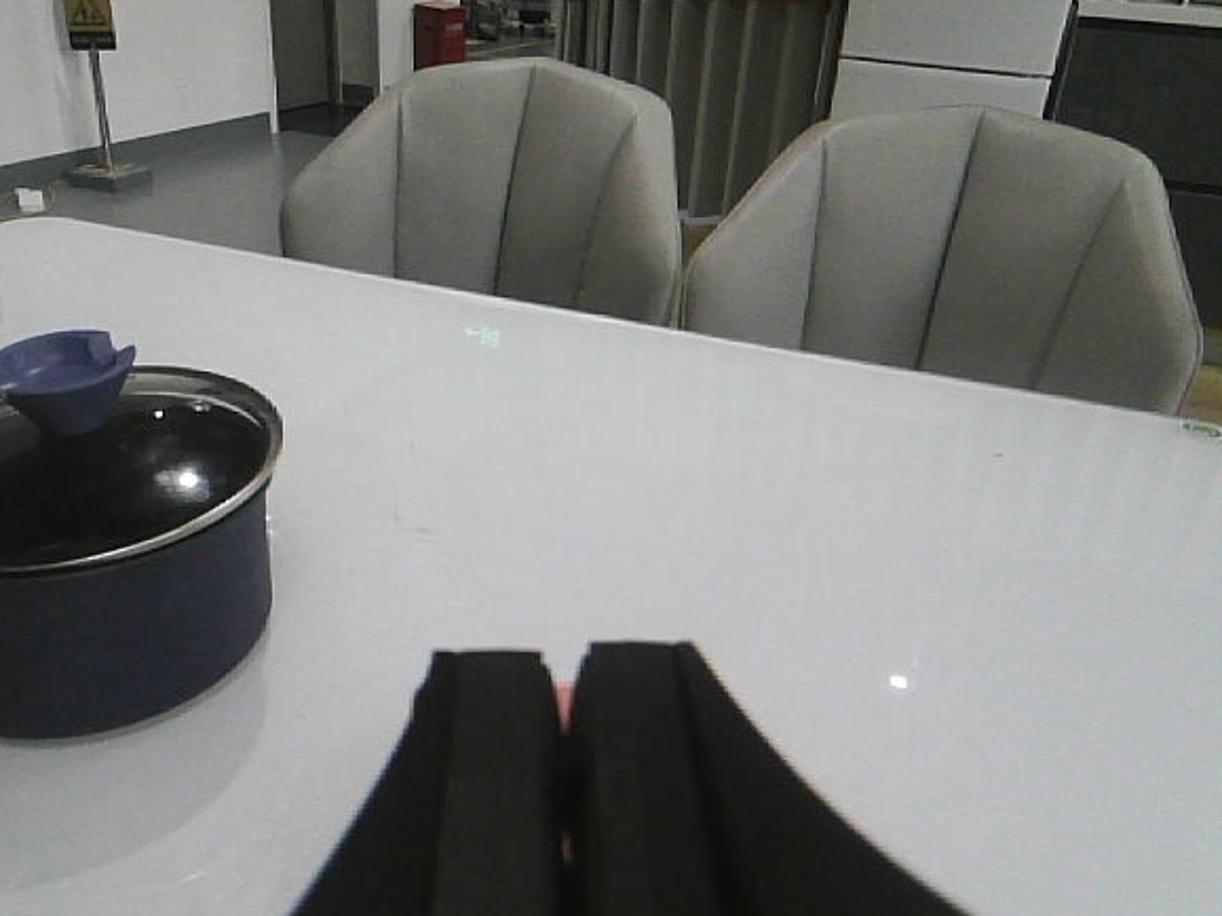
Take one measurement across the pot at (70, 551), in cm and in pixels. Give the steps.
Actual size ≈ 17.2 cm
Opposite edges: (77, 332), (77, 733)
Size in the image = 733 - 332 = 401 px
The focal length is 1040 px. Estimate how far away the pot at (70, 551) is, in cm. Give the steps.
Depth = focal length · actual size / size in the image = 1040 · 17.2 / 401 = 44.6 cm
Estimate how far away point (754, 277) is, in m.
1.097
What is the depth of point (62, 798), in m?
0.407
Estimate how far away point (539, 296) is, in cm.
124.4
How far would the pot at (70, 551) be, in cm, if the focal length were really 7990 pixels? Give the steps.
Depth = focal length · actual size / size in the image = 7990 · 17.2 / 401 = 342.7 cm
